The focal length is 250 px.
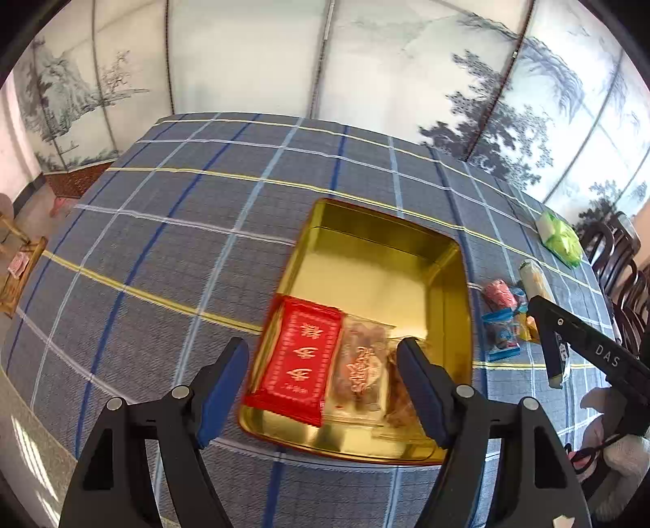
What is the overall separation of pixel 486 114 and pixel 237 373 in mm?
817

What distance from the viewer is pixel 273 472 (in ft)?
0.51

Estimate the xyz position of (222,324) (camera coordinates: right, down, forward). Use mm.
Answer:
(-96, 45, 219)

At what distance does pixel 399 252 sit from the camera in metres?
0.30

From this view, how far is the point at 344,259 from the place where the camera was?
0.28 meters

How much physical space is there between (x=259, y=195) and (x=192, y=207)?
0.10 m

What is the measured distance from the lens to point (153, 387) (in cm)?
17.2

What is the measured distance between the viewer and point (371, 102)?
56.9 cm

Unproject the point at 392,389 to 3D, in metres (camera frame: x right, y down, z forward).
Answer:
(0.059, 0.096, 0.192)

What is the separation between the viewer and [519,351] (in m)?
0.22

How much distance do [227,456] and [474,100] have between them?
869 millimetres

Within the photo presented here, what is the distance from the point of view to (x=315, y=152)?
0.41 metres

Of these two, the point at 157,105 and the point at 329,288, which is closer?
the point at 329,288

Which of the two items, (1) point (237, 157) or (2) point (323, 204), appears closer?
(2) point (323, 204)

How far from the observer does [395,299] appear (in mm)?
263

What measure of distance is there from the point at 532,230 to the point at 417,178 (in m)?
0.32

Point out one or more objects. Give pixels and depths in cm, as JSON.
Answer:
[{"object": "gold tin", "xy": [459, 284], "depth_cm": 24.0}, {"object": "red packet", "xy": [301, 358], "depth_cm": 20.0}]
